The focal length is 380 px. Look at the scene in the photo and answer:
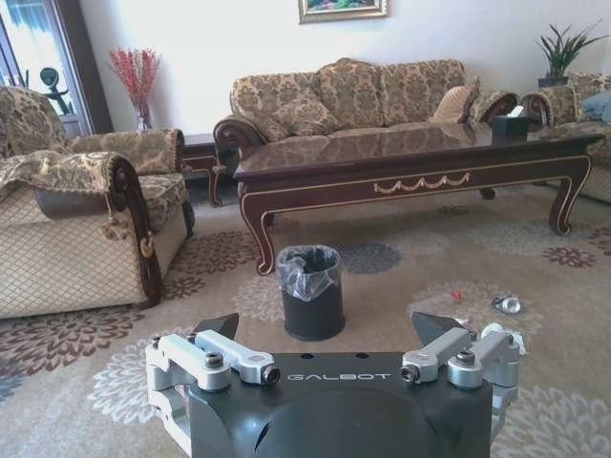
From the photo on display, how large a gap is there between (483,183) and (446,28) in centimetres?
243.6

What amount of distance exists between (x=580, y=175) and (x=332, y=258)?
1341 mm

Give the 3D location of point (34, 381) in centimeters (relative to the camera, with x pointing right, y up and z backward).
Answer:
(-91.4, -49.2, -124.2)

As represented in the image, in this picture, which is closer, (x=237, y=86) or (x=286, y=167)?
(x=286, y=167)

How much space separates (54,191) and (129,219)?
0.289 m

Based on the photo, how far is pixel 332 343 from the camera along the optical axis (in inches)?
50.85

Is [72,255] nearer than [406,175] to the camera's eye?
Yes

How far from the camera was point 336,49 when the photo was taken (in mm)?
3415

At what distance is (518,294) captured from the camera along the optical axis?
4.805 feet

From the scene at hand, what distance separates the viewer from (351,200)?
1.696m

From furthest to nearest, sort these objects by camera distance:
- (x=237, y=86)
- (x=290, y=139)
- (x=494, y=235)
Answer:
(x=237, y=86)
(x=290, y=139)
(x=494, y=235)

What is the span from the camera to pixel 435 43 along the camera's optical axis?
3481 millimetres

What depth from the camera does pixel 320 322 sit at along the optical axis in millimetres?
1281

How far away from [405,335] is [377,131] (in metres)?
2.220

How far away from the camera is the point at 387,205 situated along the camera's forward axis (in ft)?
8.473

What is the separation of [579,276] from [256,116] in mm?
2246

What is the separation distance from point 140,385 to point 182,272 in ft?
2.731

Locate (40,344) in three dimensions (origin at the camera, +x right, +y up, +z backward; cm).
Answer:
(-103.1, -42.8, -143.1)

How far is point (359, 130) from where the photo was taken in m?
3.235

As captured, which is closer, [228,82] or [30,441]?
[30,441]

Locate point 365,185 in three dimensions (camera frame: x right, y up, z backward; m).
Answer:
(0.260, 0.221, -1.718)

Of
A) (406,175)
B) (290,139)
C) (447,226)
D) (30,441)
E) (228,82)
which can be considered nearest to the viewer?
(30,441)

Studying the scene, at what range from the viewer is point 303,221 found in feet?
8.156
